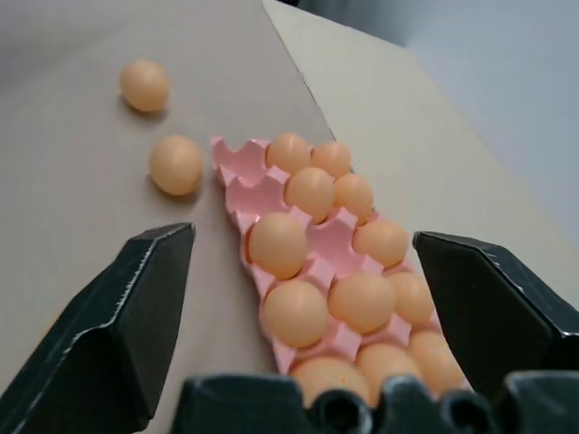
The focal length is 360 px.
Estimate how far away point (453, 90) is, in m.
0.712
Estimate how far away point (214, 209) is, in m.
0.279
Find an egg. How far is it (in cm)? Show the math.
Pixel: (175, 160)
Endpoints: (175, 135), (175, 195)
Span in the image = 195 - 135 = 60 px
Real span ~ 4.5 cm
Distance = focal length * real span / span in the image = 360 * 4.5 / 60 = 27.0 cm
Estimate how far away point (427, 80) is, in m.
0.767
